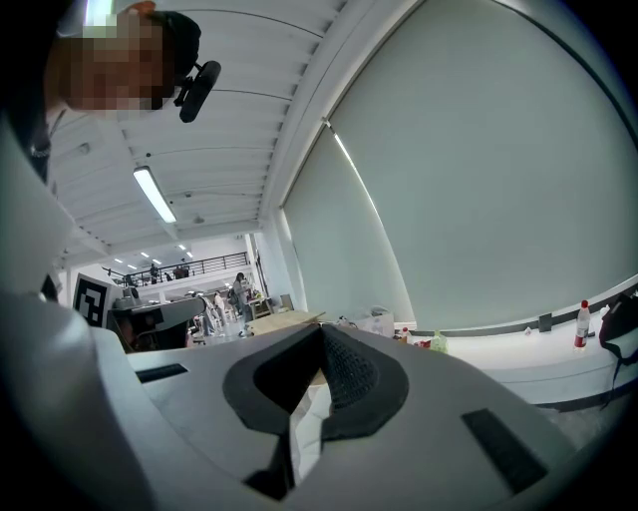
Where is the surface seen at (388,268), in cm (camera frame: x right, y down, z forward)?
(54.6, 15.0, 111.8)

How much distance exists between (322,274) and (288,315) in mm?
745

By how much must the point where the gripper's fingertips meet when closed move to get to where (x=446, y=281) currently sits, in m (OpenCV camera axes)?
(0.769, 0.139, 0.628)

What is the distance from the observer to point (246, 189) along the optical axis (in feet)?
7.864

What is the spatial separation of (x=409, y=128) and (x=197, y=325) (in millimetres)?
5362

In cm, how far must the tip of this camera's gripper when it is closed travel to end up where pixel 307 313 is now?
181.6

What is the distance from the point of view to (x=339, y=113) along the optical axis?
1.123 meters

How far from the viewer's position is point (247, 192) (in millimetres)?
2471

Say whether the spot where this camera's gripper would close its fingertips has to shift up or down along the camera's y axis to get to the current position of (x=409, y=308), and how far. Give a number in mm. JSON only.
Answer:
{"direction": "down", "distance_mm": 402}

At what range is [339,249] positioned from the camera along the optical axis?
5.159 feet

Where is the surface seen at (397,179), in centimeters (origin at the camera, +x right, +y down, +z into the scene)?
(52.3, -47.3, 88.5)

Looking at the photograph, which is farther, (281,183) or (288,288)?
(288,288)

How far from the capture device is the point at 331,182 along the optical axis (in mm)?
1470

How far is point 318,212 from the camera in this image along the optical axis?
1.767 meters

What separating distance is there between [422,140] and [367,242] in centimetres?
84.5

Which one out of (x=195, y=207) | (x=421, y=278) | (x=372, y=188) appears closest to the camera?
(x=421, y=278)

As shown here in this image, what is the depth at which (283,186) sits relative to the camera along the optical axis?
225.0 centimetres

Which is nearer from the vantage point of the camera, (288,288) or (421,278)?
(421,278)

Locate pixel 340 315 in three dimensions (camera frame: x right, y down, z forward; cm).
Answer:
(26.8, 82.4, 177.9)

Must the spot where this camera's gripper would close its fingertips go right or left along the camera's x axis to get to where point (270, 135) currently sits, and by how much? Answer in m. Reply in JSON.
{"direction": "left", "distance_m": 0.600}

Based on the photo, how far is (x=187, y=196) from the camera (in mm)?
1896

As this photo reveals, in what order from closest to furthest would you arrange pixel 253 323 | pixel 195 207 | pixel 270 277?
pixel 253 323 < pixel 195 207 < pixel 270 277

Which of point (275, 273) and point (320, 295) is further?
point (275, 273)

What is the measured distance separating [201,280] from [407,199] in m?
7.228

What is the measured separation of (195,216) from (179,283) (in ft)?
16.561

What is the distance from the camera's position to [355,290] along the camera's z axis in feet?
4.871

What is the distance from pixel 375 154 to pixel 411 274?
0.908m
